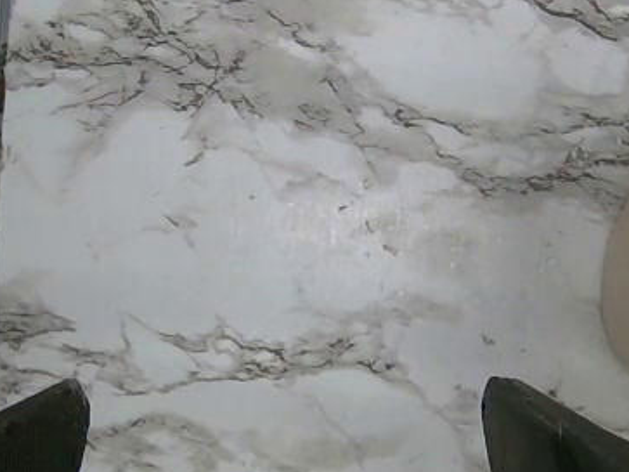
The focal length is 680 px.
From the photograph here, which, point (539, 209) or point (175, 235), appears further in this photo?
point (175, 235)

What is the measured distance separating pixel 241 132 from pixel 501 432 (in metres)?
0.191

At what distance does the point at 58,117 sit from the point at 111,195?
1.67 inches

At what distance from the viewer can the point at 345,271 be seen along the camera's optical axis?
0.922 ft

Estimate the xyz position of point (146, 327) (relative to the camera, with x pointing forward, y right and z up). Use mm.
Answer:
(292, -73, -40)

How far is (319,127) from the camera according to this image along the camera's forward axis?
28.7 cm

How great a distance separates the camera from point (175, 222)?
29.3 cm

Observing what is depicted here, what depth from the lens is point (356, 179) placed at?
283 millimetres

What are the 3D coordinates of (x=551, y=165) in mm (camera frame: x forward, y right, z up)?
(272, 94, 27)

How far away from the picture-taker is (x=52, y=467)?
0.125 metres

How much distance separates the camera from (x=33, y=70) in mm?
307

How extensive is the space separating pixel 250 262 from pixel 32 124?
11.6 centimetres

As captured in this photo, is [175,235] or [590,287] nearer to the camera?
[590,287]

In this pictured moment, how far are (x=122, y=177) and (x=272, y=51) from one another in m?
0.084

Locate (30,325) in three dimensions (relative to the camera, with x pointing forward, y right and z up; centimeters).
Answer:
(30.0, -12.7, -4.0)

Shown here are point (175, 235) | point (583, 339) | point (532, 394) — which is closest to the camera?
point (532, 394)

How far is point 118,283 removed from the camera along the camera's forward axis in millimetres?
295

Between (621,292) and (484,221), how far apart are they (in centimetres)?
6.0

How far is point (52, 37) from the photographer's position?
0.307m

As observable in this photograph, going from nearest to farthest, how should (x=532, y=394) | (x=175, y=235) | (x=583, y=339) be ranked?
(x=532, y=394)
(x=583, y=339)
(x=175, y=235)

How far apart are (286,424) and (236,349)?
0.125 feet

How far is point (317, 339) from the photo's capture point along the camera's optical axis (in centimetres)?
28.1
